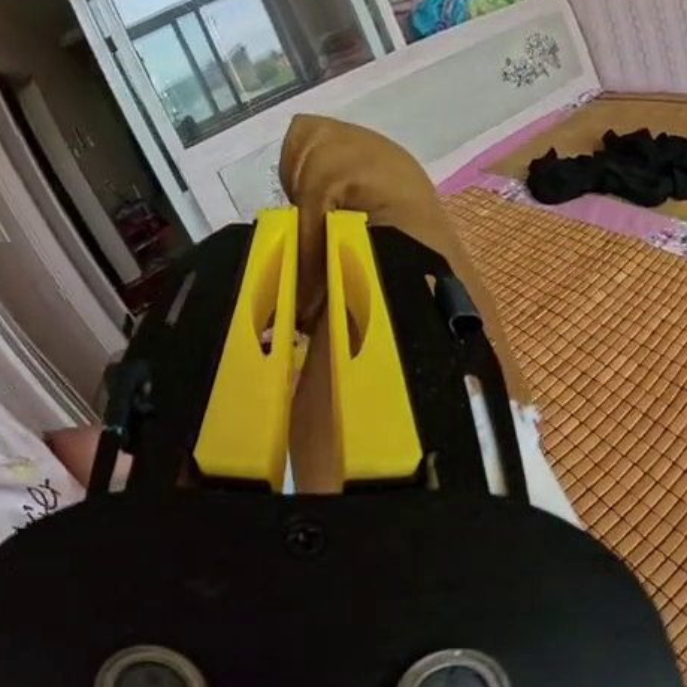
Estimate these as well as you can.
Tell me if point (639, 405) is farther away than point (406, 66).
Nope.

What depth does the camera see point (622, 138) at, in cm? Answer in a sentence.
I'd estimate 111.4 centimetres.

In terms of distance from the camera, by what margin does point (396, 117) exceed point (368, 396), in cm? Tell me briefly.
By about 126.7 centimetres.

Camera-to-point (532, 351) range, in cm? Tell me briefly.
Roughly 81.5 centimetres from the viewpoint.

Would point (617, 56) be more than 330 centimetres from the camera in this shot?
Nope.

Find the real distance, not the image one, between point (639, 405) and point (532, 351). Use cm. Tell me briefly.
Estimated: 24.3 centimetres.

